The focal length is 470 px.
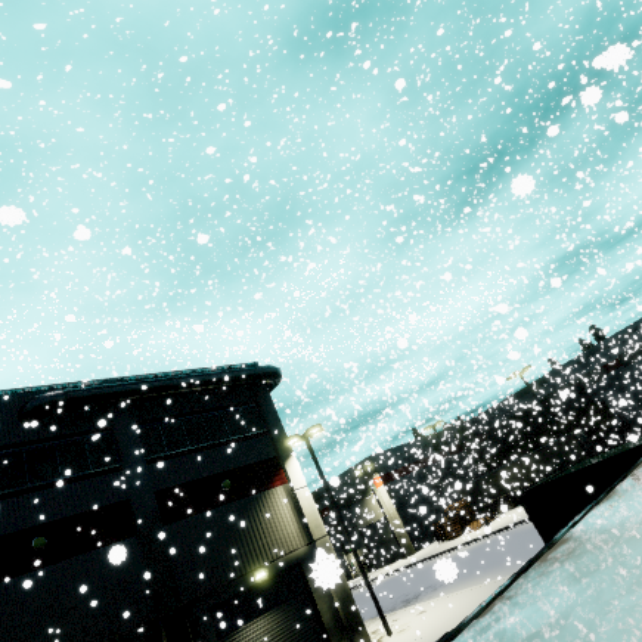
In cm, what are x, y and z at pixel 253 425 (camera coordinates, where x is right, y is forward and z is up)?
(-374, 2597, -557)

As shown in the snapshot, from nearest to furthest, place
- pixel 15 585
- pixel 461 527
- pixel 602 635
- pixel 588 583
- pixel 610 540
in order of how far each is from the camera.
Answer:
pixel 602 635, pixel 588 583, pixel 610 540, pixel 15 585, pixel 461 527

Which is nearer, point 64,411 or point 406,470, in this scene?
point 64,411

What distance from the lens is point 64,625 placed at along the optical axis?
16555 mm

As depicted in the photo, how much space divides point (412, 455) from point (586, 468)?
49.9 metres

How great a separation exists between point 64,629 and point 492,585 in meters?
17.6

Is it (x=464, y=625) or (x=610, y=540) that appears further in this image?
(x=610, y=540)

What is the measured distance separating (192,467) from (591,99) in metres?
22.2

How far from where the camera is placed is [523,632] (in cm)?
236

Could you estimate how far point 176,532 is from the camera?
20.4 m

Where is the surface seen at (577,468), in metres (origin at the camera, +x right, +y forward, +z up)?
(7.24, 13.85, -4.10)

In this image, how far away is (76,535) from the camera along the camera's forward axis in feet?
59.7

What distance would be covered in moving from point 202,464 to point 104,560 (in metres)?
5.72

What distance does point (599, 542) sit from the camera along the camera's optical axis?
3.24m

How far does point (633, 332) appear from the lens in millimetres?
56090

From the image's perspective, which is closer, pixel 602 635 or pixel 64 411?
pixel 602 635

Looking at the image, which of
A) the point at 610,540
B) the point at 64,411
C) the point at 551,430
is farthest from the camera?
the point at 551,430

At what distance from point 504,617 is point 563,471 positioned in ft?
47.1

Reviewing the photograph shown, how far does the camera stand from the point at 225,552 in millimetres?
21146

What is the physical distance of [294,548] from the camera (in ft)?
76.2

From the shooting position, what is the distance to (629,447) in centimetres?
1251

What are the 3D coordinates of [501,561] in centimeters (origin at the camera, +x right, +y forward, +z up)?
(1023, 2816, -1359)

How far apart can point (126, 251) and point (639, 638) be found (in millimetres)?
8935
